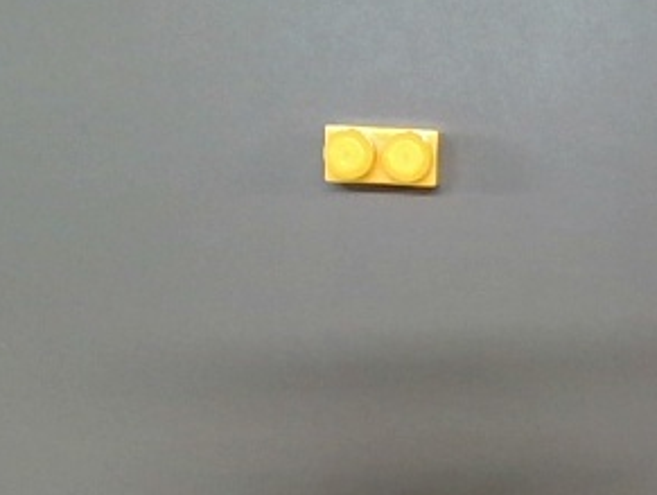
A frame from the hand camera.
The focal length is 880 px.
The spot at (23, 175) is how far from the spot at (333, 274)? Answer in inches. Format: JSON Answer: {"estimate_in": 7.6}
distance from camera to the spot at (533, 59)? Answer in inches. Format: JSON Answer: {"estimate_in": 20.3}
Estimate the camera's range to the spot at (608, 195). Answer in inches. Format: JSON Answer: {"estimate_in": 20.2}
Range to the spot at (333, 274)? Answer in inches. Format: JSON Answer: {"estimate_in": 21.5}
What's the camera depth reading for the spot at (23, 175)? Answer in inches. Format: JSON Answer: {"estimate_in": 22.5}
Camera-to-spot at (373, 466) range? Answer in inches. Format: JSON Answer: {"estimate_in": 21.8}
